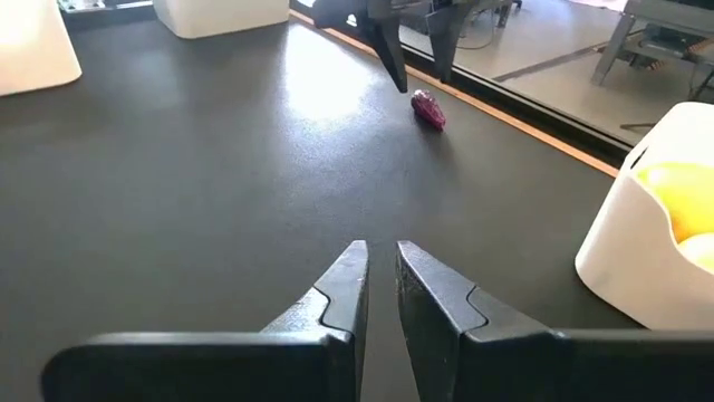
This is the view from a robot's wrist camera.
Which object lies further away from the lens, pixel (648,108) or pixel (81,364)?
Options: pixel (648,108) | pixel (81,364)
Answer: pixel (648,108)
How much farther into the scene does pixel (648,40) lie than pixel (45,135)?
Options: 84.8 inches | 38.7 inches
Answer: 84.8 inches
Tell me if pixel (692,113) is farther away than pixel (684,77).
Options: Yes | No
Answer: No
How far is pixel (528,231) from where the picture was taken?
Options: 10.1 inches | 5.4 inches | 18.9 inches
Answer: 10.1 inches
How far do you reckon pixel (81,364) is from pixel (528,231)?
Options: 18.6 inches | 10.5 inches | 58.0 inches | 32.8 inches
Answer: 10.5 inches
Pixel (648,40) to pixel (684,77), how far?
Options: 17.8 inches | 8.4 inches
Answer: 17.8 inches
